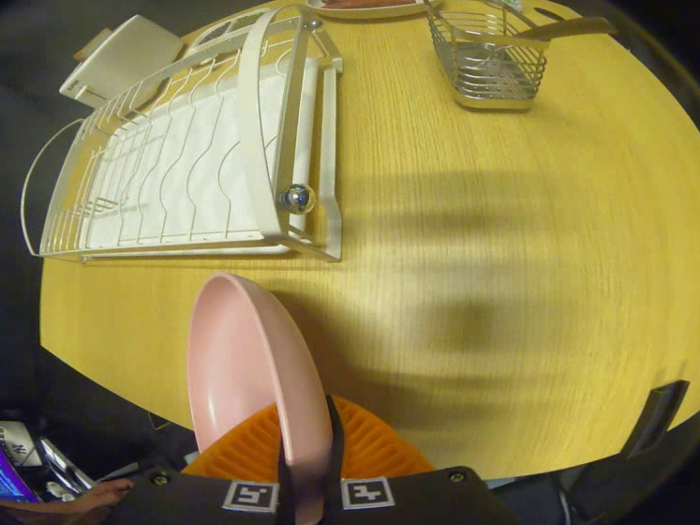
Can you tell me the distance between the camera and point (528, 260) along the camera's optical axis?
193 millimetres

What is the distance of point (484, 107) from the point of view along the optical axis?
8.50 inches

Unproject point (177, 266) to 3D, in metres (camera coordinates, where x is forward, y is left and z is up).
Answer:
(0.284, 0.179, -0.003)

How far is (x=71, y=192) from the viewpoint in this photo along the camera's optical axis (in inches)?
15.57

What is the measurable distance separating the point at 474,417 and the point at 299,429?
0.491 ft

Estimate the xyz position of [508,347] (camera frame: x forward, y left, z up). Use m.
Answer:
(0.183, -0.110, -0.063)

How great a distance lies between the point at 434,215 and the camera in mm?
220

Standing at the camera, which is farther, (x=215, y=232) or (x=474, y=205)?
(x=215, y=232)

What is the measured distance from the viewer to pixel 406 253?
0.220m

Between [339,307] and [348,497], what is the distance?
0.171 metres

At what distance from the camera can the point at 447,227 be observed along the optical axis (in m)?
0.215

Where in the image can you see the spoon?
(568,27)

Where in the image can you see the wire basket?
[488,57]

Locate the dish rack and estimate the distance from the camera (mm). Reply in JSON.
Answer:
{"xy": [188, 156], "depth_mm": 303}

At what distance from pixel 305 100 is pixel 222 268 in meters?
0.205

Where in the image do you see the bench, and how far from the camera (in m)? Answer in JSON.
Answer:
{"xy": [498, 287], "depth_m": 0.195}

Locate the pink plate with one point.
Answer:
[249,371]

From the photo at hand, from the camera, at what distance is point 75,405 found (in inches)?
25.55

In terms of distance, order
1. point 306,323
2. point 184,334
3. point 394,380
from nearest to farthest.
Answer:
point 394,380, point 306,323, point 184,334

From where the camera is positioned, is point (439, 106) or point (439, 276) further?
point (439, 106)

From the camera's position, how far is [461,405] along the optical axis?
0.596ft

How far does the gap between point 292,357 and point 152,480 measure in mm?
73
